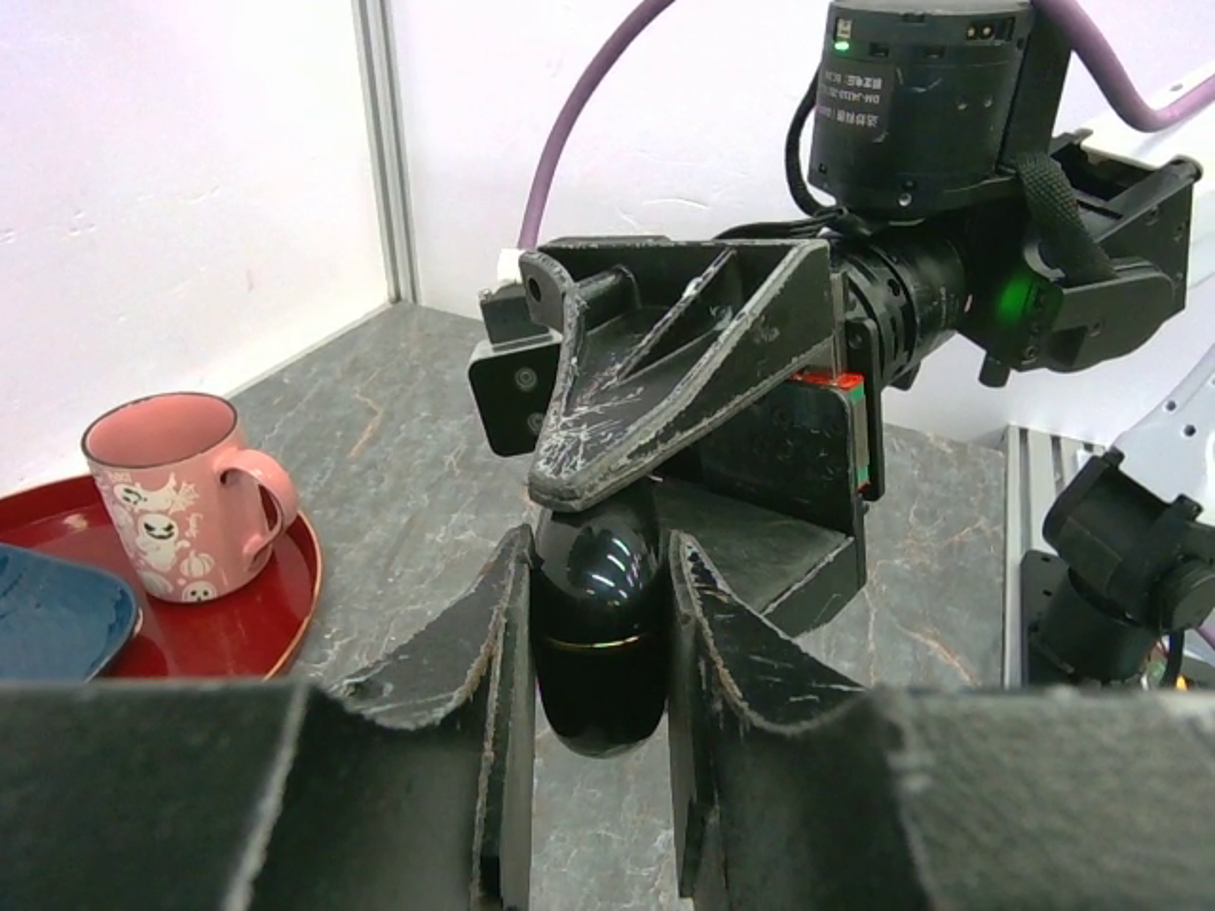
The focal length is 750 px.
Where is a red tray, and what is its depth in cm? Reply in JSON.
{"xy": [247, 634], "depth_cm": 47.7}
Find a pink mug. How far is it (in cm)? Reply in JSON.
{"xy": [179, 479], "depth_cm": 43.8}
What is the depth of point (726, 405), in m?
0.147
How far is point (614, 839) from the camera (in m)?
0.387
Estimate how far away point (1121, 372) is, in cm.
68.7
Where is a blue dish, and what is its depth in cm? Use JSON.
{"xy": [69, 615], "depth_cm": 46.2}
